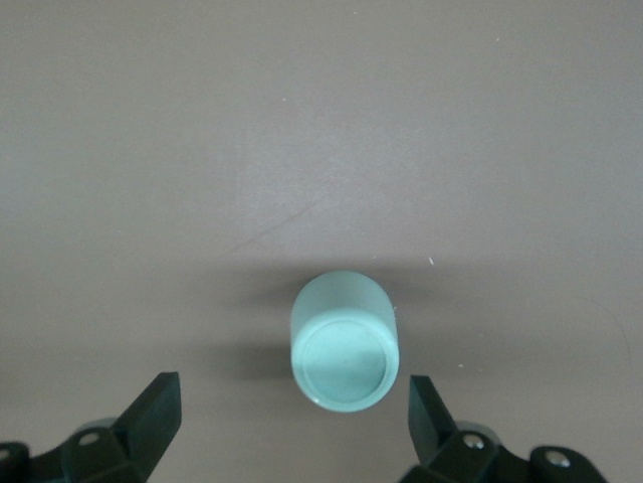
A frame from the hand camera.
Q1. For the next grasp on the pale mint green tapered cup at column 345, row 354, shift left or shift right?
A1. right

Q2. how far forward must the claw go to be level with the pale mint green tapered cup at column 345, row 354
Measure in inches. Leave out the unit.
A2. 1.4

